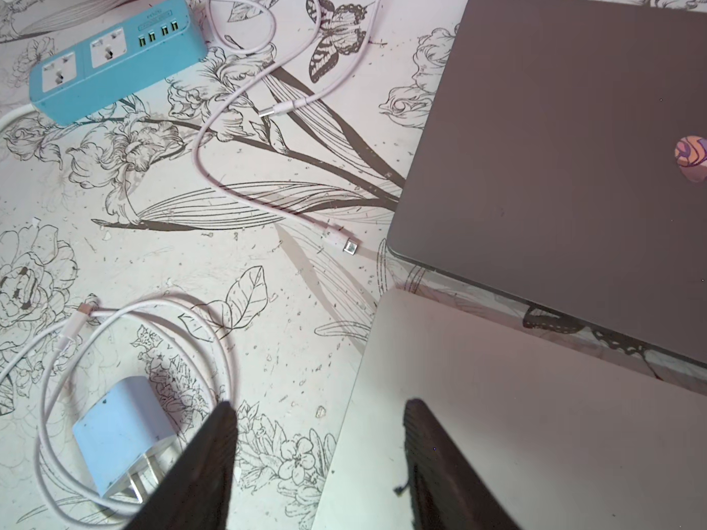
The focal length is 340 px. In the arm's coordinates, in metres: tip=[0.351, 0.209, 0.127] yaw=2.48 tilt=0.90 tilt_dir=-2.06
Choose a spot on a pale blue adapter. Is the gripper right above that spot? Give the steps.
Pale blue adapter: at (123, 432)
Going straight down, the gripper lands at: (358, 406)
Gap right in the image ≈ -0.131 m
Gap up in the image ≈ -0.014 m
Image right, in the arm's axes = (cos(yaw), sin(yaw)) = (cos(2.48), sin(2.48)) = (-0.789, 0.614)
Image up, in the arm's axes = (-sin(yaw), cos(yaw)) = (-0.614, -0.789)
Move = gap right × image right + gap up × image up = -0.131 × (-0.789, 0.614) + (-0.014) × (-0.614, -0.789) = (0.112, -0.069) m
New position = tip + move = (0.351, 0.209) + (0.112, -0.069) = (0.463, 0.140) m
Distance to move = √(0.112² + (-0.069)²) = 0.132 m
Lined up (within 0.02 m)? 0.132 ≥ 0.02, so no
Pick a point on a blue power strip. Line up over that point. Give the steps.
Blue power strip: at (151, 46)
Going straight down, the gripper lands at: (358, 406)
Gap right in the image ≈ -0.167 m
Gap up in the image ≈ 0.258 m
Image right, in the arm's axes = (cos(yaw), sin(yaw)) = (cos(2.48), sin(2.48)) = (-0.789, 0.614)
Image up, in the arm's axes = (-sin(yaw), cos(yaw)) = (-0.614, -0.789)
Move = gap right × image right + gap up × image up = -0.167 × (-0.789, 0.614) + 0.258 × (-0.614, -0.789) = (-0.027, -0.306) m
New position = tip + move = (0.351, 0.209) + (-0.027, -0.306) = (0.324, -0.097) m
Distance to move = √((-0.027)² + (-0.306)²) = 0.307 m
Lined up already (within 0.02 m)? 0.307 ≥ 0.02, so no
